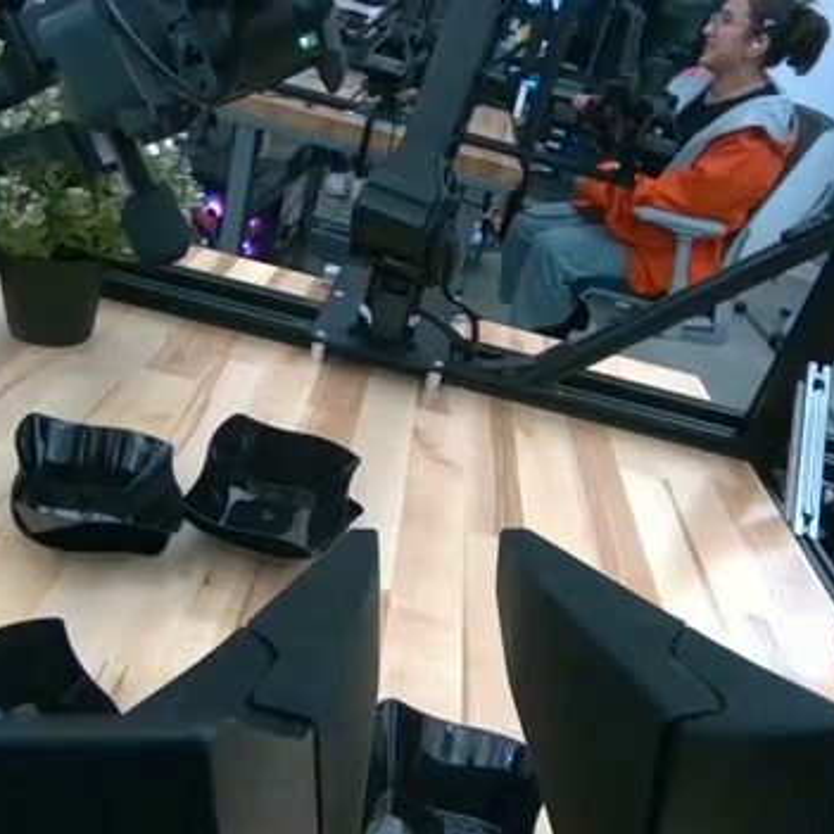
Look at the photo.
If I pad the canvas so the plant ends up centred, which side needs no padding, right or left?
Right.
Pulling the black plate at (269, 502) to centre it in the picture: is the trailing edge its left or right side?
Left.
